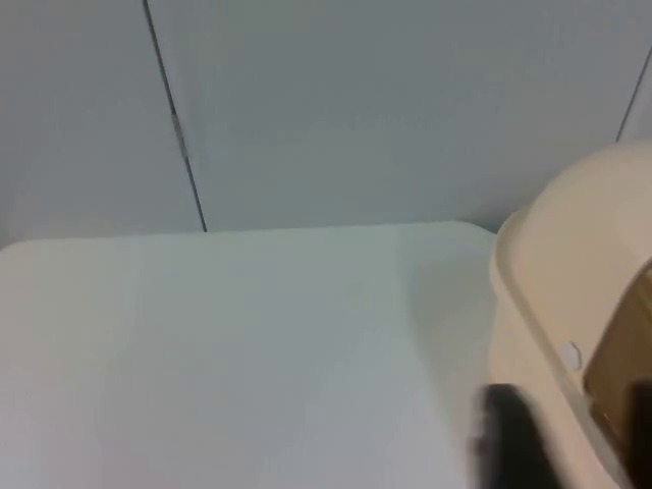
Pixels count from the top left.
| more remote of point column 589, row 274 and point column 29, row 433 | point column 29, row 433 |
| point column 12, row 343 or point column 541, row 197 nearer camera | point column 541, row 197 |
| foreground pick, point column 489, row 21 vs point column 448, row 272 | point column 489, row 21 |
